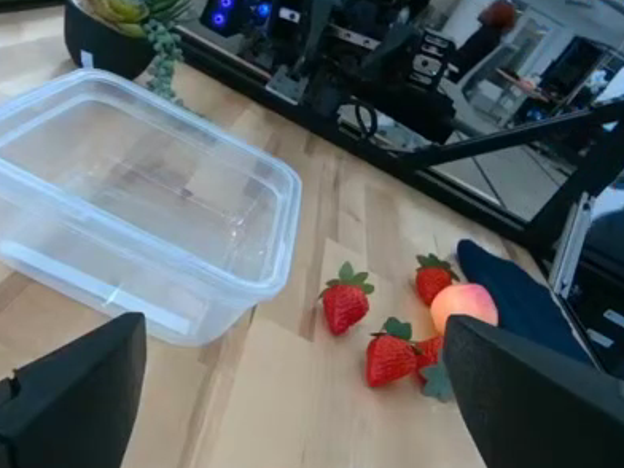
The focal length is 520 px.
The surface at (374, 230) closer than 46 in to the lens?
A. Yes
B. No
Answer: A.
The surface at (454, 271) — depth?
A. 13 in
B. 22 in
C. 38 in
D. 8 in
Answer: B.
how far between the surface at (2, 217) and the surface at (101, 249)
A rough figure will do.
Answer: 2 in
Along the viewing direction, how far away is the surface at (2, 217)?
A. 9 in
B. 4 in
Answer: A.
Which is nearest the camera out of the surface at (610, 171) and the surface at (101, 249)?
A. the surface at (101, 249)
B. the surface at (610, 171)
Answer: A.
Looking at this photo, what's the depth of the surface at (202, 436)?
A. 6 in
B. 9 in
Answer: B.
